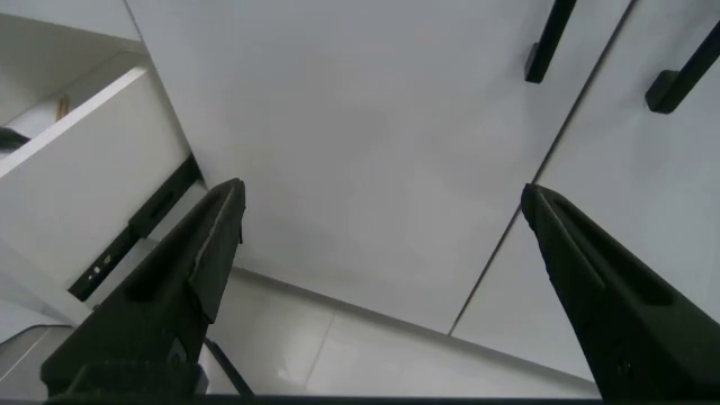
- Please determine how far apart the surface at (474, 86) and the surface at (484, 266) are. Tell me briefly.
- Straight line: 22.5 centimetres.
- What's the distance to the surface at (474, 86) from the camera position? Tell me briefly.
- About 28.2 centimetres.
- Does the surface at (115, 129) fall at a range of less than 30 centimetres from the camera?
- no
